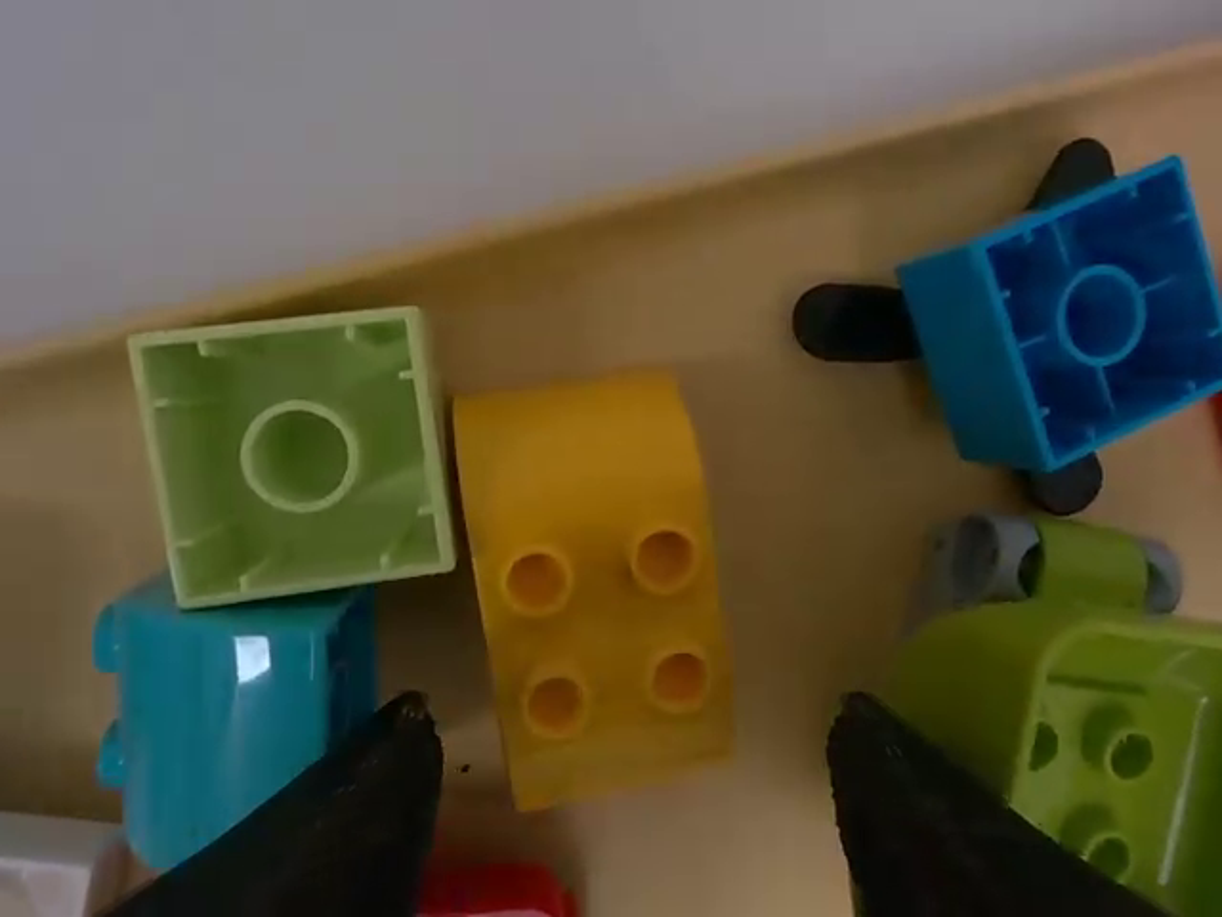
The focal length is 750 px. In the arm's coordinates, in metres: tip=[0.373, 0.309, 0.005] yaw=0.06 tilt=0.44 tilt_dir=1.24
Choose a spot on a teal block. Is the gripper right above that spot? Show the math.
Teal block: at (239, 709)
Spot straight below the gripper: (624, 720)
Offset right in the picture ≈ -0.046 m
Offset up in the picture ≈ 0.007 m
Picture right, in the arm's axes = (cos(yaw), sin(yaw)) = (cos(0.06), sin(0.06)) = (0.998, 0.060)
Picture up, in the arm's axes = (-sin(yaw), cos(yaw)) = (-0.060, 0.998)
Move = offset right × picture right + offset up × picture up = -0.046 × (0.998, 0.060) + 0.007 × (-0.060, 0.998) = (-0.046, 0.004) m
Target = tip + move = (0.373, 0.309) + (-0.046, 0.004) = (0.327, 0.313) m
Distance to move = √((-0.046)² + 0.004²) = 0.046 m
Lined up (within 0.02 m)? 0.046 ≥ 0.02, so no
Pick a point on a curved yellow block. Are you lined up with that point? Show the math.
Curved yellow block: at (608, 616)
Spot straight below the gripper: (624, 720)
Offset right in the picture ≈ -0.002 m
Offset up in the picture ≈ 0.014 m
Picture right, in the arm's axes = (cos(yaw), sin(yaw)) = (cos(0.06), sin(0.06)) = (0.998, 0.060)
Picture up, in the arm's axes = (-sin(yaw), cos(yaw)) = (-0.060, 0.998)
Move = offset right × picture right + offset up × picture up = -0.002 × (0.998, 0.060) + 0.014 × (-0.060, 0.998) = (-0.003, 0.014) m
Target = tip + move = (0.373, 0.309) + (-0.003, 0.014) = (0.370, 0.323) m
Distance to move = √((-0.003)² + 0.014²) = 0.014 m
Lined up (within 0.02 m)? 0.014 < 0.02, so yes
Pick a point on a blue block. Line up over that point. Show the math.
Blue block: at (1098, 316)
Spot straight below the gripper: (624, 720)
Offset right in the picture ≈ 0.067 m
Offset up in the picture ≈ 0.054 m
Picture right, in the arm's axes = (cos(yaw), sin(yaw)) = (cos(0.06), sin(0.06)) = (0.998, 0.060)
Picture up, in the arm's axes = (-sin(yaw), cos(yaw)) = (-0.060, 0.998)
Move = offset right × picture right + offset up × picture up = 0.067 × (0.998, 0.060) + 0.054 × (-0.060, 0.998) = (0.064, 0.058) m
Target = tip + move = (0.373, 0.309) + (0.064, 0.058) = (0.437, 0.367) m
Distance to move = √(0.064² + 0.058²) = 0.086 m
Lined up to begin with (within 0.02 m)? 0.086 ≥ 0.02, so no
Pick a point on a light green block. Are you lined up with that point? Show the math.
Light green block: at (296, 461)
Spot straight below the gripper: (624, 720)
Offset right in the picture ≈ -0.041 m
Offset up in the picture ≈ 0.035 m
Picture right, in the arm's axes = (cos(yaw), sin(yaw)) = (cos(0.06), sin(0.06)) = (0.998, 0.060)
Picture up, in the arm's axes = (-sin(yaw), cos(yaw)) = (-0.060, 0.998)
Move = offset right × picture right + offset up × picture up = -0.041 × (0.998, 0.060) + 0.035 × (-0.060, 0.998) = (-0.043, 0.032) m
Target = tip + move = (0.373, 0.309) + (-0.043, 0.032) = (0.330, 0.341) m
Distance to move = √((-0.043)² + 0.032²) = 0.054 m
Lined up (within 0.02 m)? 0.054 ≥ 0.02, so no
